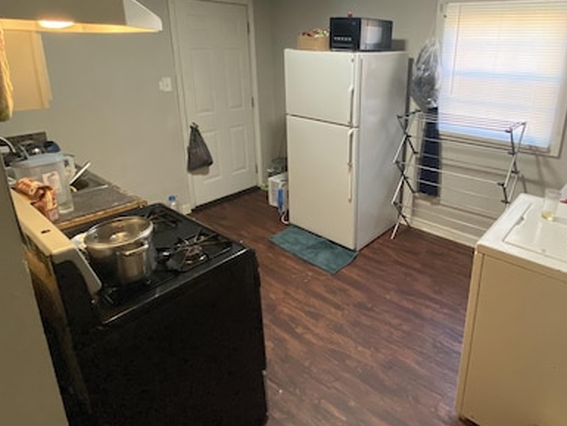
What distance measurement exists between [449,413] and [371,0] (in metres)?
2.94

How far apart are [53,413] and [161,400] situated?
1.20 feet

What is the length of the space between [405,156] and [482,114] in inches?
29.5

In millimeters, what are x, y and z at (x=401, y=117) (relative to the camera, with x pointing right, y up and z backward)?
(999, 808, -2913)

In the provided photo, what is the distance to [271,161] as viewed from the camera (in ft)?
14.2

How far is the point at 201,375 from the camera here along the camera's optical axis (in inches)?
59.8

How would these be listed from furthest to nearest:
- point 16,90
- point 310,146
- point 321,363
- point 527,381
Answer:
point 310,146, point 321,363, point 16,90, point 527,381

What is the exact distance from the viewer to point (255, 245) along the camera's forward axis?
3275mm

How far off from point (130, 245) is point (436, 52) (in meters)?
2.45

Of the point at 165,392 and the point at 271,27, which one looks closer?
the point at 165,392

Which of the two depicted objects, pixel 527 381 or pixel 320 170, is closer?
pixel 527 381

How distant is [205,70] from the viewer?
3.53 metres

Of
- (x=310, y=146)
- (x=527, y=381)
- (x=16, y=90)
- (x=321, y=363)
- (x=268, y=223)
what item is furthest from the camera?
(x=268, y=223)

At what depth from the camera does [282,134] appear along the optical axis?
429cm

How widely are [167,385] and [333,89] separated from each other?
2.04 meters

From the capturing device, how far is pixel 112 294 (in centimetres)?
130

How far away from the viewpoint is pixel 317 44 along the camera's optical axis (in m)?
2.72

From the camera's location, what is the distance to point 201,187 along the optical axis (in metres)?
3.94

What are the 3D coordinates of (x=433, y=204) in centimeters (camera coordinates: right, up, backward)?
(133, 8, -310)

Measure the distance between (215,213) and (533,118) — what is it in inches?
117

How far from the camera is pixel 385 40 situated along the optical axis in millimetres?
2687

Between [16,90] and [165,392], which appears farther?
[16,90]

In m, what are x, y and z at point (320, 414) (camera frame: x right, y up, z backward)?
(0.20, -0.90, -1.86)
